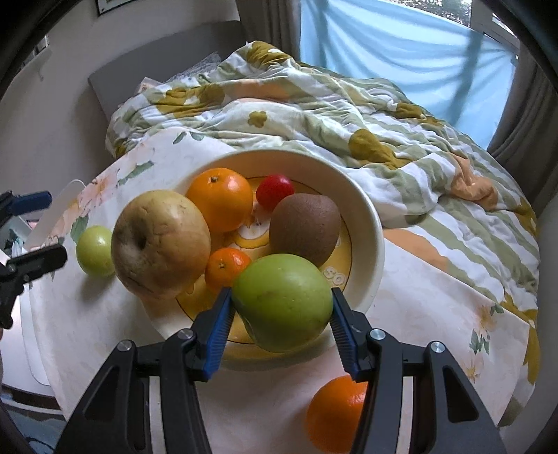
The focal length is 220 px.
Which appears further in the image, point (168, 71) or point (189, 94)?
point (168, 71)

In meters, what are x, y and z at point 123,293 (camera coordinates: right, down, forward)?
(-0.157, 0.056, 0.169)

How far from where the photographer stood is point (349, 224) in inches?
7.04

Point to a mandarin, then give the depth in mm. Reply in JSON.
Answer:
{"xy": [227, 267], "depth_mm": 139}

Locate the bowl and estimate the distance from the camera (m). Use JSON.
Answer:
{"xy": [369, 223], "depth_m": 0.157}

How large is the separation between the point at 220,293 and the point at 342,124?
2.045 feet

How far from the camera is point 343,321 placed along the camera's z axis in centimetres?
8.7

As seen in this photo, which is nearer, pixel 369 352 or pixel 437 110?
pixel 369 352

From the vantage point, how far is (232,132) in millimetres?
611

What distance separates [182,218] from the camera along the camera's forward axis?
112 mm

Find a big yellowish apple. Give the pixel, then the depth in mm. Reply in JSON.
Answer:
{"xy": [160, 240], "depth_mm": 103}

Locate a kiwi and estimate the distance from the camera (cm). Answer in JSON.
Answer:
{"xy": [305, 227], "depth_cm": 14.4}

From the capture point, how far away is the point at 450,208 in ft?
1.433

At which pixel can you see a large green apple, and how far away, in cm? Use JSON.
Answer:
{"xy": [282, 300], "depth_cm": 8.9}

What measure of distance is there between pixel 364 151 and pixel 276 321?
52.8cm

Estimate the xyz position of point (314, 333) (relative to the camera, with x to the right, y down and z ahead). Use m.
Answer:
(0.017, 0.045, 0.095)

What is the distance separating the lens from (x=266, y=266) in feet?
0.329

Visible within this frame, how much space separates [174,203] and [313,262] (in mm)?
96

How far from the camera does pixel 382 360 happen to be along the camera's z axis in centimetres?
5.9

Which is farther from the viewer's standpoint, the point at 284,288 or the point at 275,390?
the point at 275,390

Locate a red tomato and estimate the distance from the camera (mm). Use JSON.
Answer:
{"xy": [275, 190], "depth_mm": 185}

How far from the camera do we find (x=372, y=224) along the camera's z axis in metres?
0.155

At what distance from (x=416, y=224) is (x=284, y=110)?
1.668ft
